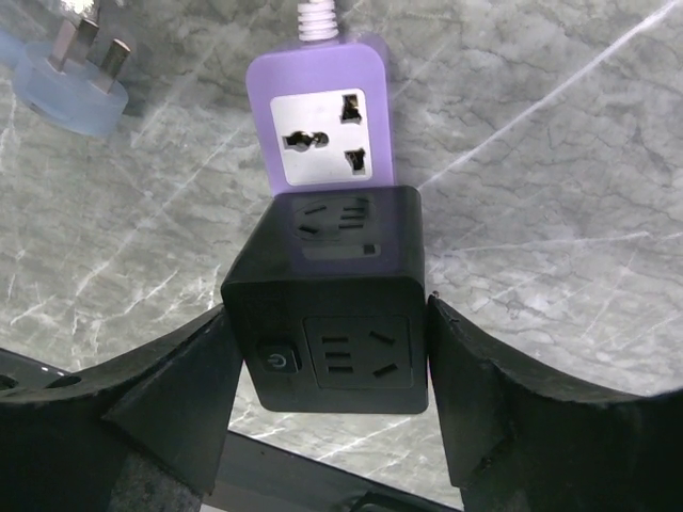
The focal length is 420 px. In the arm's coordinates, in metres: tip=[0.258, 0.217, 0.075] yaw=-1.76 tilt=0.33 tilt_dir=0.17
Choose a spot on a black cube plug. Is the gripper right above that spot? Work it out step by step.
Black cube plug: at (342, 357)
Spot straight below the gripper: (334, 305)
Offset right in the image ≈ 0.006 m
Offset up in the image ≈ -0.001 m
Image right, in the arm's axes = (cos(yaw), sin(yaw)) = (cos(-1.76), sin(-1.76)) = (-0.188, -0.982)
Image up, in the arm's axes = (-sin(yaw), cos(yaw)) = (0.982, -0.188)
Move = offset right × image right + offset up × image up = 0.006 × (-0.188, -0.982) + (-0.001) × (0.982, -0.188) = (-0.002, -0.006) m
Goal = tip + move = (0.258, 0.217) + (-0.002, -0.006) = (0.256, 0.211) m
Length of the move = √((-0.002)² + (-0.006)²) = 0.006 m
Lined up (within 0.02 m)? 0.006 < 0.02, so yes
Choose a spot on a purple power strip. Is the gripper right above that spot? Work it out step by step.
Purple power strip: at (320, 96)
Spot straight below the gripper: (334, 305)
Offset right in the image ≈ -0.009 m
Offset up in the image ≈ 0.063 m
Image right, in the arm's axes = (cos(yaw), sin(yaw)) = (cos(-1.76), sin(-1.76)) = (-0.188, -0.982)
Image up, in the arm's axes = (-sin(yaw), cos(yaw)) = (0.982, -0.188)
Move = offset right × image right + offset up × image up = -0.009 × (-0.188, -0.982) + 0.063 × (0.982, -0.188) = (0.064, -0.003) m
Goal = tip + move = (0.258, 0.217) + (0.064, -0.003) = (0.322, 0.214) m
Length of the move = √(0.064² + (-0.003)²) = 0.064 m
Lined up (within 0.02 m)? 0.064 ≥ 0.02, so no
